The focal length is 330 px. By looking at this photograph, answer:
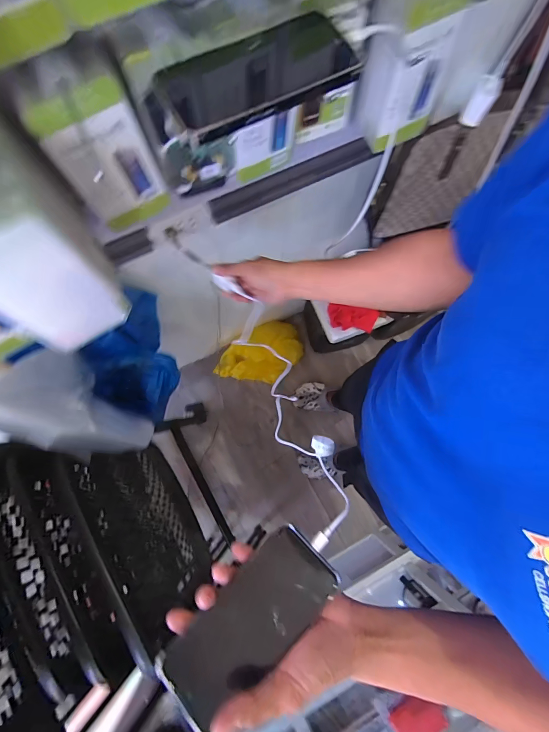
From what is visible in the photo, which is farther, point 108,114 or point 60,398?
point 60,398

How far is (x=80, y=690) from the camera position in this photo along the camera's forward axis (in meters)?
0.512

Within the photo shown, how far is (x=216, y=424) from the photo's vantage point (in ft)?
4.448

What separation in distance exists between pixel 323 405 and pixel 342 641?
103.9cm

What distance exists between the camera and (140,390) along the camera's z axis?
731mm

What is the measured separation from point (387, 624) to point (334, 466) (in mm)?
958

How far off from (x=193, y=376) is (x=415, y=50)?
1.144 m

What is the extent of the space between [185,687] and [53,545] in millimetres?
437

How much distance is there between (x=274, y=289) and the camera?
548 millimetres

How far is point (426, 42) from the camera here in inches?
14.64

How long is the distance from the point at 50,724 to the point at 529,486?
0.678m

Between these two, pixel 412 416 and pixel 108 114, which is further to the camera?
pixel 108 114

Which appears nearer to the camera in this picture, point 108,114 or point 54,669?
point 108,114

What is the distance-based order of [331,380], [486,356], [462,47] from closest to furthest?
[486,356] → [462,47] → [331,380]

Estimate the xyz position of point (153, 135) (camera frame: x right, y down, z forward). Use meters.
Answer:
(-0.132, -0.251, 0.366)

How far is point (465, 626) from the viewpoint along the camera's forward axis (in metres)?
0.318

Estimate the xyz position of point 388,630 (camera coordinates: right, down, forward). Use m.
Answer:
(0.107, 0.247, 0.312)

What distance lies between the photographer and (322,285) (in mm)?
507

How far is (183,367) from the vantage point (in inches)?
52.10

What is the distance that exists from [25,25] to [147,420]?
23.65 inches

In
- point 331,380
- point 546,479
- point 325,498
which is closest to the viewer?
point 546,479

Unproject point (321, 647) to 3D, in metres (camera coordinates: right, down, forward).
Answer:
(0.041, 0.245, 0.292)

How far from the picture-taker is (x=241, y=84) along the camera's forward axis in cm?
34.3
